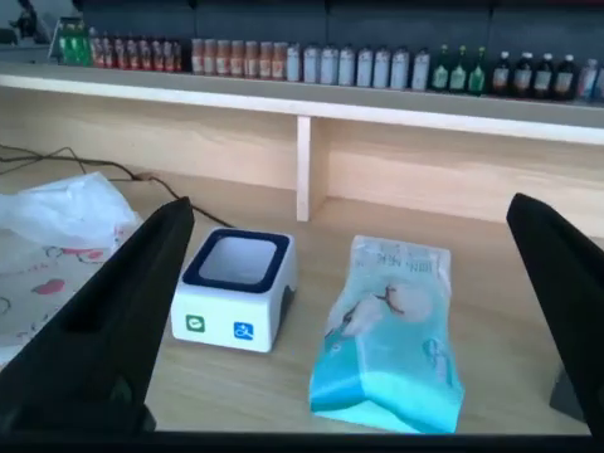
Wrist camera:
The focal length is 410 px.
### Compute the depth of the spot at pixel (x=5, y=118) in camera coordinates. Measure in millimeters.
approximately 860 mm

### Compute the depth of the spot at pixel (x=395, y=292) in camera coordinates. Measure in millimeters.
approximately 344 mm

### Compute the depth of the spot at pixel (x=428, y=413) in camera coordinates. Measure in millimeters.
approximately 268 mm

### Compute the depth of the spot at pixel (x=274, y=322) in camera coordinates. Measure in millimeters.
approximately 379 mm

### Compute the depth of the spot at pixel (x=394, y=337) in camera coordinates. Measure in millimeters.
approximately 299 mm

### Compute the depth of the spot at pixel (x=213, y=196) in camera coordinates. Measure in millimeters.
approximately 709 mm

